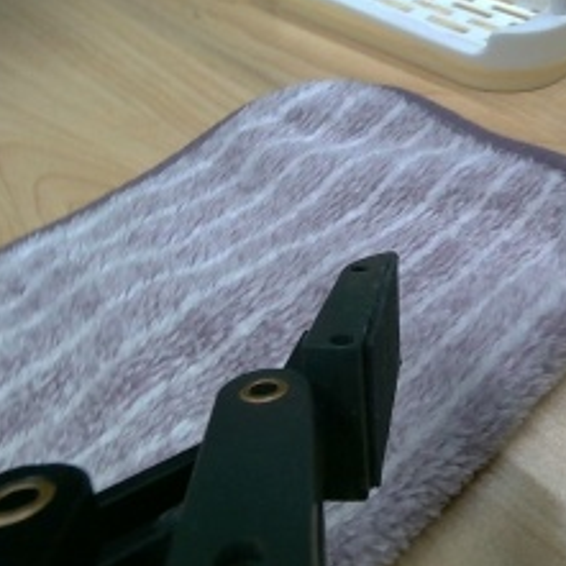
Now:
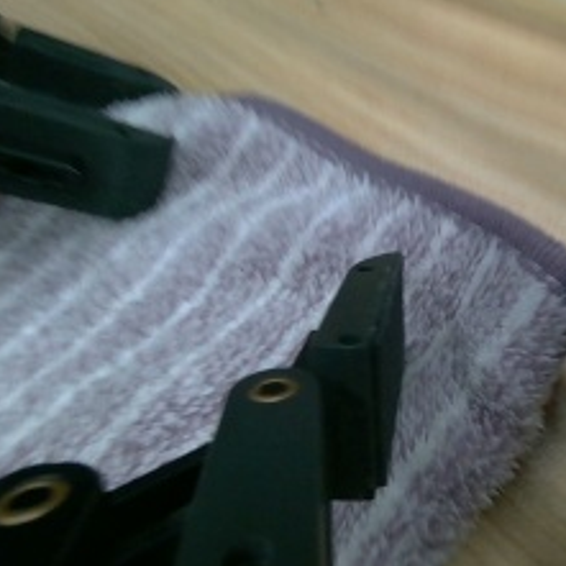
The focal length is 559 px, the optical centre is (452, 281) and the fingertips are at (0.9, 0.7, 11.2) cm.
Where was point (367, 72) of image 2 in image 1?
[216, 53]
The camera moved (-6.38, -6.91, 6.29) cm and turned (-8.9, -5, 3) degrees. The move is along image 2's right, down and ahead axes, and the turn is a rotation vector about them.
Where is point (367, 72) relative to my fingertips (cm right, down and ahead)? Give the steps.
In image 1: (216, 53)
Lens distortion: small
With the camera's turn undone = (216, 53) rotated by (8.9, 5, -3) degrees = (242, -33)
Disparity in x = 242 - 367 = -125 px
Pixels from centre = 242 - 452 = -210 px
Depth = (focal length * move right - pixels from centre * move ahead) / disparity = (559 * (-6.38) - (-210) * 6.29) / (-125) = (-3566.42 - (-1320.9)) / (-125) = -2245.52 / (-125) = 18.0 cm
Right of the camera = (x - centre x) * depth / focal length = (367 - 452) * 18.0 / 559 = -2.7 cm
Down from the camera = (y - centre y) * depth / focal length = (72 - 281) * 18.0 / 559 = -6.7 cm
From the fingertips = (right, down, depth) - fingertips = (-2.7, -6.7, 18.0) - (0.9, 0.7, 11.2) = (-3.6, -7.4, 6.8) cm
Would the fingertips close on that exact spot? no
